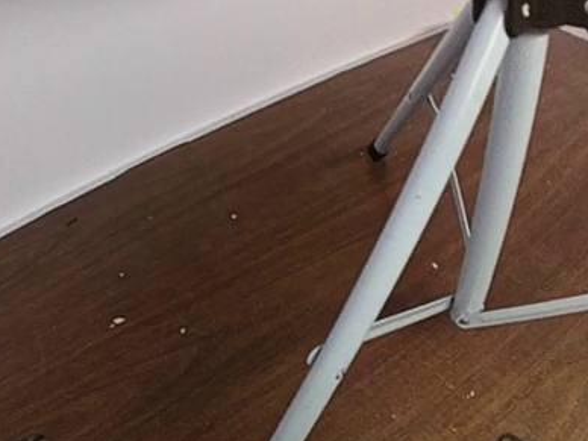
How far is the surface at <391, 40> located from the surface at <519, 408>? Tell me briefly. Straight line: 537mm.
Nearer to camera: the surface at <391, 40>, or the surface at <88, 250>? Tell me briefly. The surface at <88, 250>, it seems.
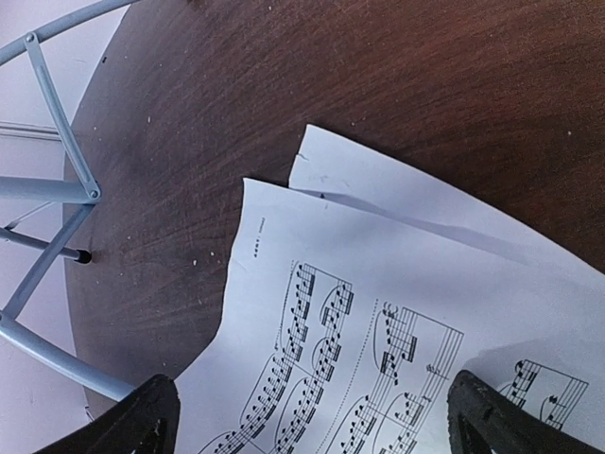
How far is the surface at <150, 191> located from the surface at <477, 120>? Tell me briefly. Straight line: 240mm.
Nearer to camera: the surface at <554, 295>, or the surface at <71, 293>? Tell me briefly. The surface at <554, 295>, it seems.
